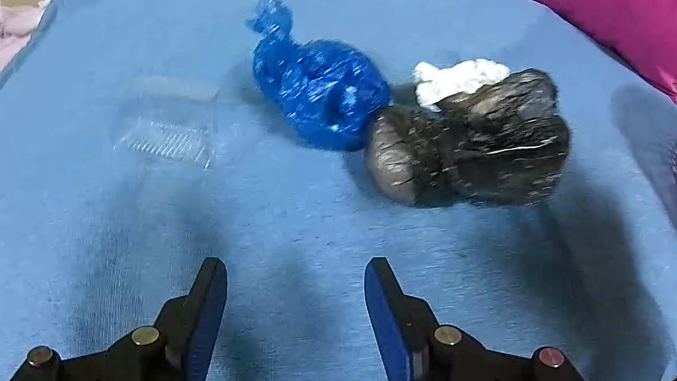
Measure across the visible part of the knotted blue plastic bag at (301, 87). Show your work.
Actual size ~ 5.6 cm
Edge pixels: (283, 114), (334, 40)
Size in pixels = sqrt((334 - 283)**2 + (114 - 40)**2) = 90 px
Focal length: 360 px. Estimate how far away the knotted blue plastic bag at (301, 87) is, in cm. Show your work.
Distance = focal length * actual size / size in pixels = 360 * 5.6 / 90 = 22.4 cm
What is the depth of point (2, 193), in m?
0.237
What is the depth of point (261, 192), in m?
0.229
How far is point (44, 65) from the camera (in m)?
0.351
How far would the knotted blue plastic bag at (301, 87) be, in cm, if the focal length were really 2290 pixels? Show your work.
Distance = focal length * actual size / size in pixels = 2290 * 5.6 / 90 = 142.5 cm
